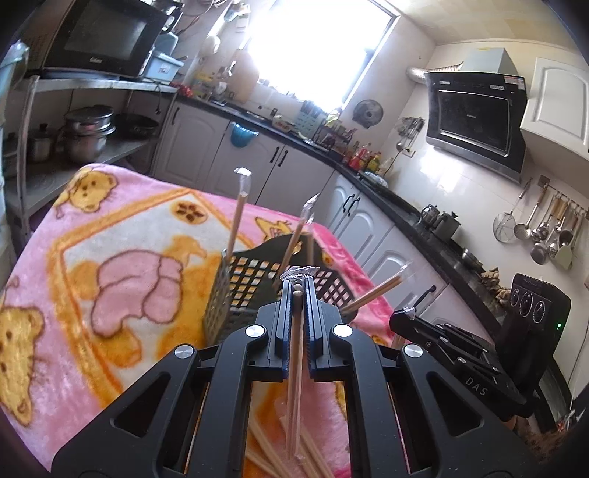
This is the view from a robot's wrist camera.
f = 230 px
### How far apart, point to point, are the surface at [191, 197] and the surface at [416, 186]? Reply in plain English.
Roughly 1576 mm in a straight line.

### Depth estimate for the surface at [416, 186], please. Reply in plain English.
1526 mm from the camera.

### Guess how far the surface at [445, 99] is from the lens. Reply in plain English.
Roughly 1099 mm from the viewpoint.

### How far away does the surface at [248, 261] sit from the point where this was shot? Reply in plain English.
It's roughly 259 mm from the lens.

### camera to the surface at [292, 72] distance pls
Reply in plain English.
Close to 1704 mm.

